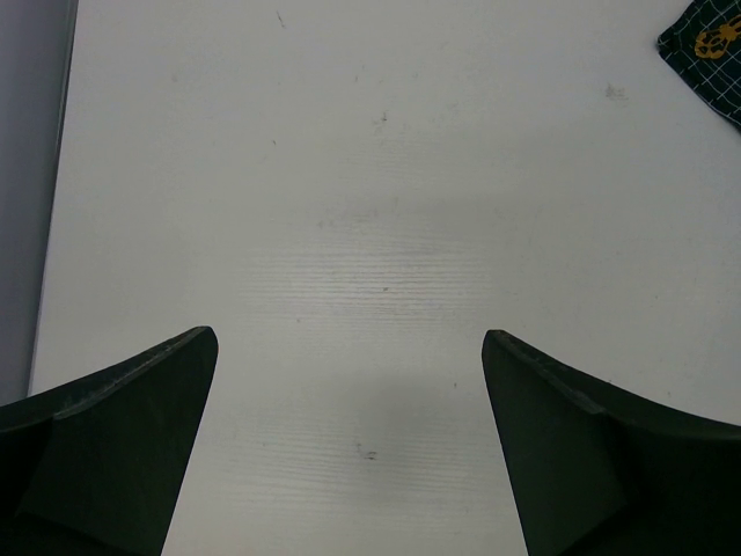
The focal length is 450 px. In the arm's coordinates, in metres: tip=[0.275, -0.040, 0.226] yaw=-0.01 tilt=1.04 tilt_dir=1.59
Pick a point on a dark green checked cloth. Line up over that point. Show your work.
Dark green checked cloth: at (701, 45)
Spot straight below the gripper: (369, 349)
Gap right in the image ≈ 0.272 m
Gap up in the image ≈ 0.250 m
Image right, in the arm's axes = (cos(yaw), sin(yaw)) = (cos(-0.01), sin(-0.01)) = (1.000, -0.010)
Image up, in the arm's axes = (-sin(yaw), cos(yaw)) = (0.010, 1.000)
Move = gap right · image right + gap up · image up = 0.272 · (1.000, -0.010) + 0.250 · (0.010, 1.000) = (0.275, 0.247) m
Goal = tip + move = (0.275, -0.040) + (0.275, 0.247) = (0.550, 0.207) m
Distance to move = √(0.275² + 0.247²) = 0.370 m
Lined up to begin with (within 0.02 m)? 0.370 ≥ 0.02, so no
